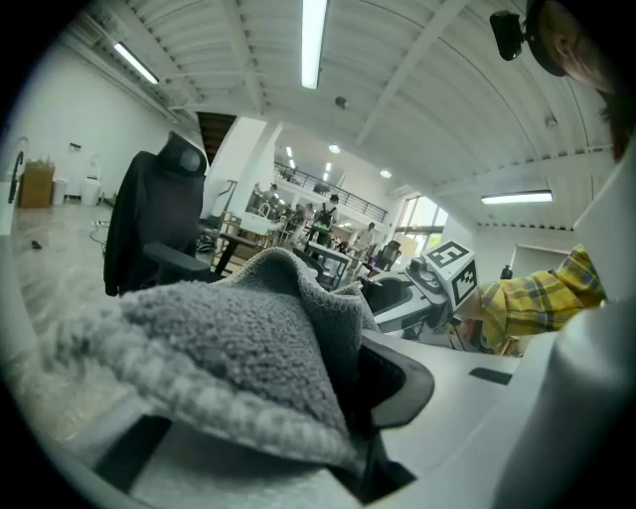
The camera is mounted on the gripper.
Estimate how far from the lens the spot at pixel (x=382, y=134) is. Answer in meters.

approx. 2.009 m

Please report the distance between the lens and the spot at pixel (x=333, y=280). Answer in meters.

approx. 2.668 m

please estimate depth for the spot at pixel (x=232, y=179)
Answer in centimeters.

approx. 280.9 cm

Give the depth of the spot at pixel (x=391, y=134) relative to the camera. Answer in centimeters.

approx. 192.4 cm

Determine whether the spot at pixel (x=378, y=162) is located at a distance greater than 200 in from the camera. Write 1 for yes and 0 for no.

0

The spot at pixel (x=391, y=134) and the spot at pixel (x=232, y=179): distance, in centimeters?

approx. 323.6 cm

